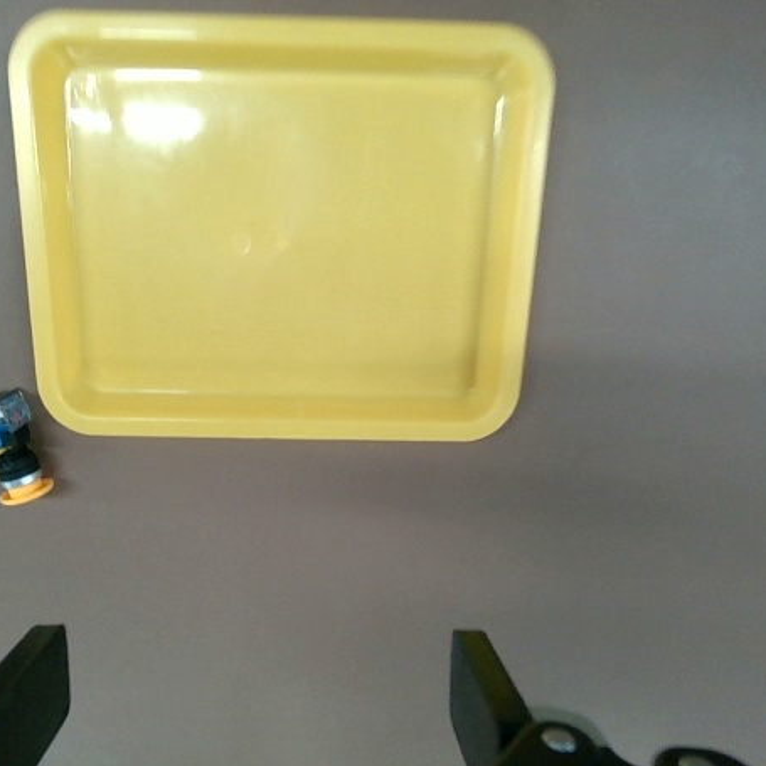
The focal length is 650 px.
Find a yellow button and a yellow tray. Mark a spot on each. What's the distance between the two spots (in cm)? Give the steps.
Yellow button: at (7, 448), depth ≈ 45.5 cm
Yellow tray: at (281, 236), depth ≈ 44.6 cm
Offset across the image ≈ 24.2 cm
Depth offset = 45.5 - 44.6 = 0.9 cm
Total distance = sqrt(offset across the image^2 + depth offset^2) = sqrt(24.2^2 + 0.9^2) = 24.2 cm
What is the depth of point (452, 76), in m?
0.42
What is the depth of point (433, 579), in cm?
52.1
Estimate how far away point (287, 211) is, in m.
0.44
